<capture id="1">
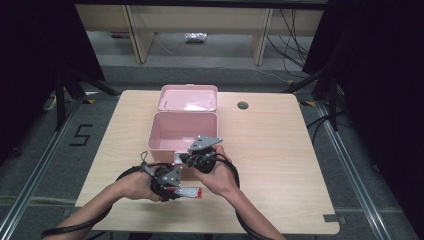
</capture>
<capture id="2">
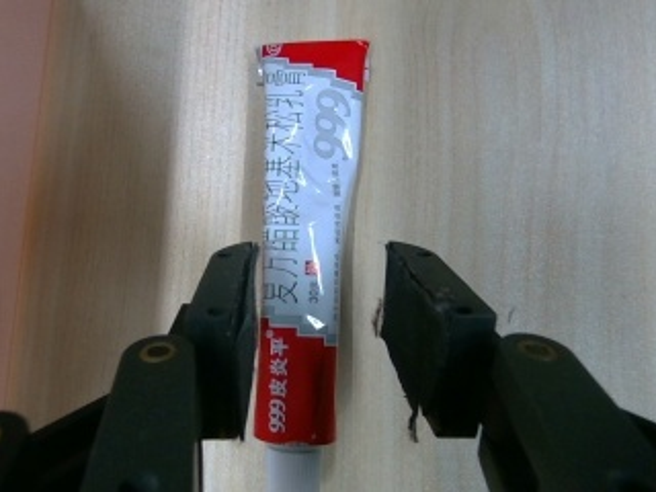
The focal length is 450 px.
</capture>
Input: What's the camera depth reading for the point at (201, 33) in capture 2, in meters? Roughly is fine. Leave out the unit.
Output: 0.14
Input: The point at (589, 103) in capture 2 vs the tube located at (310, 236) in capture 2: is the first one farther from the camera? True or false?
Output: true
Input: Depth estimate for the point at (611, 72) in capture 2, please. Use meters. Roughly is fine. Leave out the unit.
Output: 0.14
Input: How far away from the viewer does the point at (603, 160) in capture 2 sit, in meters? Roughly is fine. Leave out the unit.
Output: 0.14
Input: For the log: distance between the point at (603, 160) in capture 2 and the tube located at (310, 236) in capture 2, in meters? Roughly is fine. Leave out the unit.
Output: 0.09
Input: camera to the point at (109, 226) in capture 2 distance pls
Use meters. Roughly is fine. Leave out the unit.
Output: 0.13
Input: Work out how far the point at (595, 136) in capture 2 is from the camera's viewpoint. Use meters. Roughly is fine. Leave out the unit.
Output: 0.14
